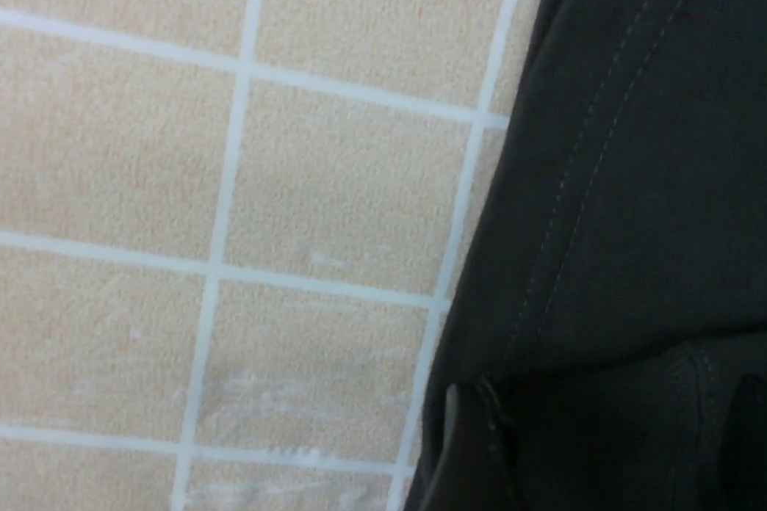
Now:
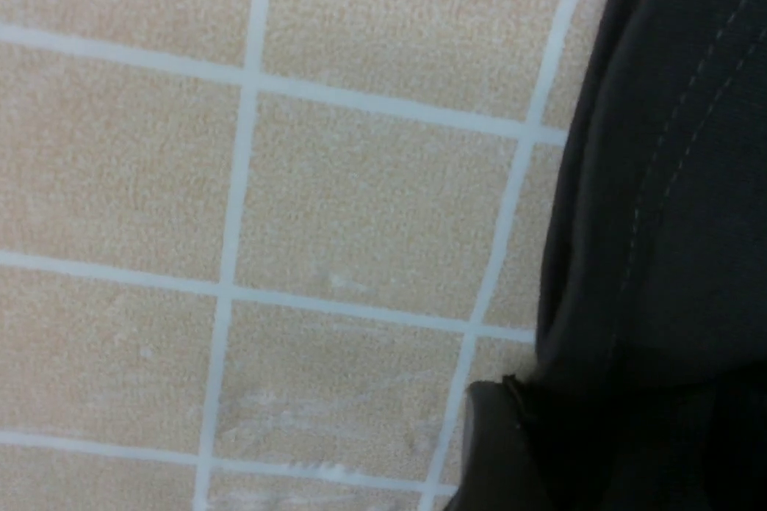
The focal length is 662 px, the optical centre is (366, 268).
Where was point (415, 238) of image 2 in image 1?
[389, 215]
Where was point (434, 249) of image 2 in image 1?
[406, 225]
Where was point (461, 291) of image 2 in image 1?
[432, 265]
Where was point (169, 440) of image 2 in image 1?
[154, 427]
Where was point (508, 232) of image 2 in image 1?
[469, 208]
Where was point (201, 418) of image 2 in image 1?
[188, 401]
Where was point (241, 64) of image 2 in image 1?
[236, 54]
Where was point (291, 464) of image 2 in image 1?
[275, 450]
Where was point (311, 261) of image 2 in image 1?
[296, 237]
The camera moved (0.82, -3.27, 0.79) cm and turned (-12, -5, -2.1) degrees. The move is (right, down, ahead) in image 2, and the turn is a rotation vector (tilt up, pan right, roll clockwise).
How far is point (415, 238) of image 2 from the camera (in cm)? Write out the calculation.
In image 1: (389, 215)
Lens distortion: small
Corrected for the turn = (389, 215) rotated by (12, 5, 2.1) degrees = (454, 72)
Disparity in y = 72 − 238 = -166 px
Pixels from centre = 72 − 268 = -196 px
Depth = (focal length × move down − pixels from centre × move ahead) / disparity = (662 × (-3.27) − (-196) × 0.79) / (-166) = (-2164.74 − (-154.84)) / (-166) = -2009.9 / (-166) = 12.1 cm
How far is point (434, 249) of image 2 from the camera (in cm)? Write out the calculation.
In image 1: (406, 225)
Lens distortion: small
Corrected for the turn = (406, 225) rotated by (12, 5, 2.1) degrees = (471, 83)
Disparity in y = 83 − 249 = -166 px
Pixels from centre = 83 − 268 = -185 px
Depth = (focal length × move down − pixels from centre × move ahead) / disparity = (662 × (-3.27) − (-185) × 0.79) / (-166) = (-2164.74 − (-146.15)) / (-166) = -2018.59 / (-166) = 12.2 cm
